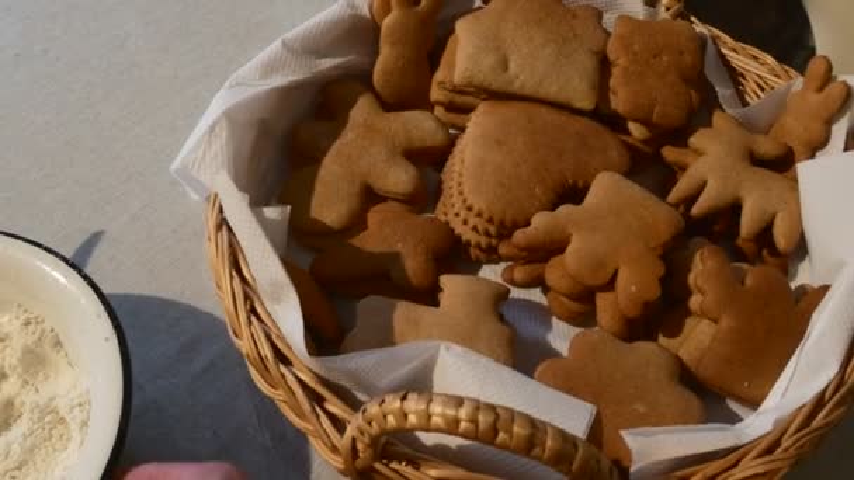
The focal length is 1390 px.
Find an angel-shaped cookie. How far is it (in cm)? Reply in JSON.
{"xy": [608, 242], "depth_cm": 64.4}
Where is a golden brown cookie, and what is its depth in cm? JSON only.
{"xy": [524, 162], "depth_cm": 67.1}
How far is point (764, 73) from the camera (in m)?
0.723
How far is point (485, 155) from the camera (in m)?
0.670
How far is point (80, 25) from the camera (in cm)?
76.2
